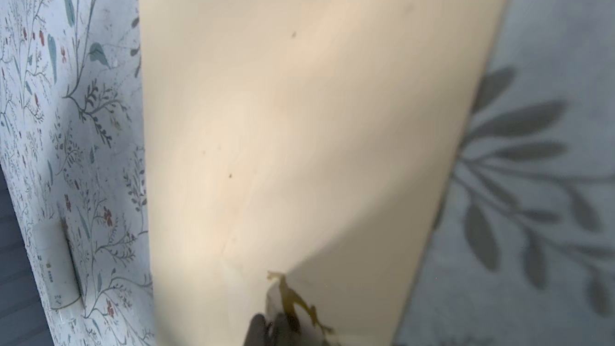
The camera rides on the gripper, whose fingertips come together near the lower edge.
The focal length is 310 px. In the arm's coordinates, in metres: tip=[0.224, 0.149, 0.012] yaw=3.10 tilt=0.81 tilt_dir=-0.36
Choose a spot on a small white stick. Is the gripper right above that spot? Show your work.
Small white stick: pixel (57, 263)
Spot straight below the gripper: (274, 325)
Gap right in the picture ≈ -0.273 m
Gap up in the picture ≈ -0.093 m (measured in the arm's xy plane; from this camera angle, the point appears above the landing spot)
Picture right, in the arm's axes = (cos(yaw), sin(yaw)) = (cos(3.10), sin(3.10)) = (-0.999, 0.042)
Picture up, in the arm's axes = (-sin(yaw), cos(yaw)) = (-0.042, -0.999)
Move = gap right · picture right + gap up · picture up = -0.273 · (-0.999, 0.042) + (-0.093) · (-0.042, -0.999) = (0.277, 0.081) m
Goal = tip + move = (0.224, 0.149) + (0.277, 0.081) = (0.501, 0.230) m
Length of the move = √(0.277² + 0.081²) = 0.289 m
Lined up (within 0.02 m)? 0.289 ≥ 0.02, so no
